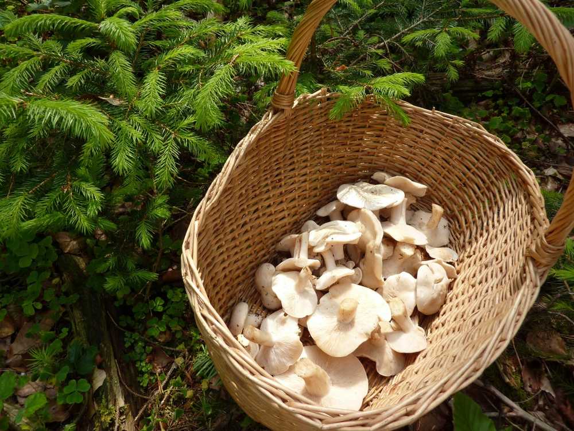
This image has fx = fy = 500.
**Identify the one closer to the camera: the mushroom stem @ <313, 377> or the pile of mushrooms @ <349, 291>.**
The mushroom stem.

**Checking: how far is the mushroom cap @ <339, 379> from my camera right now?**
44.5 centimetres.

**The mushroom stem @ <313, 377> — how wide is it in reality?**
1.9 centimetres.

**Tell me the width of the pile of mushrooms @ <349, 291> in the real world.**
17.0 centimetres.

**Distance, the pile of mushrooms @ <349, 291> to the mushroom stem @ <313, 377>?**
10.3 centimetres.

